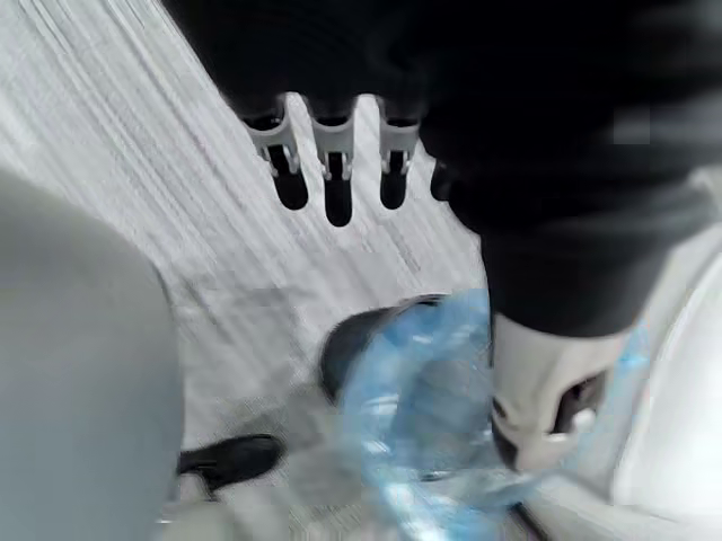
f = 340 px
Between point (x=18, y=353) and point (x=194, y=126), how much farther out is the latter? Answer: 0.387 metres
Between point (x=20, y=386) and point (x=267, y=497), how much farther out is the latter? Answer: 0.393 metres
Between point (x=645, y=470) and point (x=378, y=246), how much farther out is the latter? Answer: 0.219 metres
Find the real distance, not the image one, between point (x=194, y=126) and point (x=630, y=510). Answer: 0.808 metres
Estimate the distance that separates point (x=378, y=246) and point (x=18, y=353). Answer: 0.535 metres
